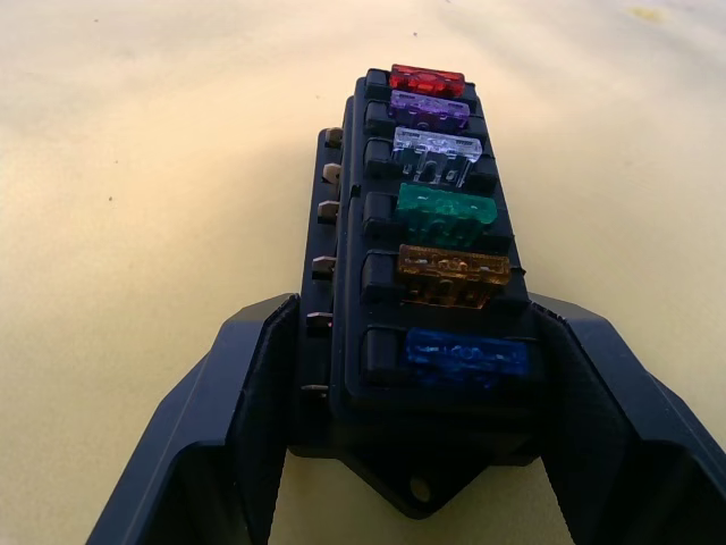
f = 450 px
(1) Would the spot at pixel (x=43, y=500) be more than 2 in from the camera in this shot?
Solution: Yep
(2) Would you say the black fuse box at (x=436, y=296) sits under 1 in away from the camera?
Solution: Nope
